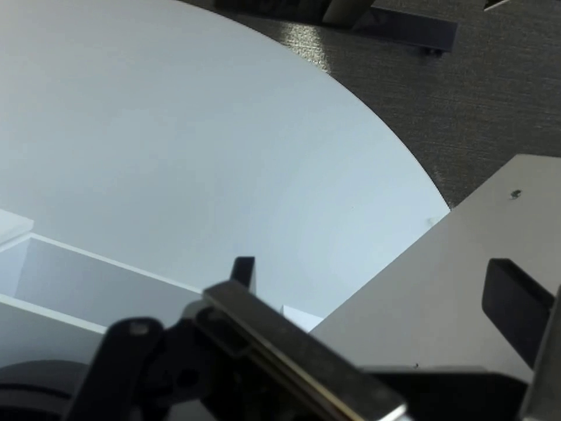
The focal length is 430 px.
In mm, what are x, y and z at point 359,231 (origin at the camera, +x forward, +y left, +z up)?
(478, -88, -24)

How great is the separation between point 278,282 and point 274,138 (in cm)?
16.1

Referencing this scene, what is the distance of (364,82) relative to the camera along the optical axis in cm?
115.1

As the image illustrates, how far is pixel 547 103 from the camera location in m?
1.18

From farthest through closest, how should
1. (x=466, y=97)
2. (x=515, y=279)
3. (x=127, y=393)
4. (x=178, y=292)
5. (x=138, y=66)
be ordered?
(x=466, y=97), (x=138, y=66), (x=178, y=292), (x=515, y=279), (x=127, y=393)

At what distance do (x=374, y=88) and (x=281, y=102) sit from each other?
2.562ft

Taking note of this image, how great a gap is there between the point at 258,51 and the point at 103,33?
15.6cm

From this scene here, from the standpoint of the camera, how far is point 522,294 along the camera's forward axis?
135 millimetres

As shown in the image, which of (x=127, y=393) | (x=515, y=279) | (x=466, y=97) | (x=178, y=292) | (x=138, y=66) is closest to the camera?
(x=127, y=393)

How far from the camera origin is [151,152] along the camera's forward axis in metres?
0.46

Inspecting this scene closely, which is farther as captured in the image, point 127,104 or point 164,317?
point 127,104

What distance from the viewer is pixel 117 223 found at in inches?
18.56

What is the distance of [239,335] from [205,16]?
16.00 inches

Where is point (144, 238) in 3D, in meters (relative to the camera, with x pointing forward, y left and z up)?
(0.475, 0.150, -0.031)

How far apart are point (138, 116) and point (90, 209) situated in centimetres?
11.3

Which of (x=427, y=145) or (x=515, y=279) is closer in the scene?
(x=515, y=279)

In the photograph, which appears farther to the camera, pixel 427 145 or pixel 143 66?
pixel 427 145

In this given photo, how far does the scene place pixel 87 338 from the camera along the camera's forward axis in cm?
30.2

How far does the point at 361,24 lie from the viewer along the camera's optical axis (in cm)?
107.9

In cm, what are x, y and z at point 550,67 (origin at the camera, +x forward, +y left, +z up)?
(115.6, -73.7, 39.0)

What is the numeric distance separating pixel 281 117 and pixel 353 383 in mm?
397

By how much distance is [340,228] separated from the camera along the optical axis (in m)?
0.48

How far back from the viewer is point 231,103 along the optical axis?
0.45 meters
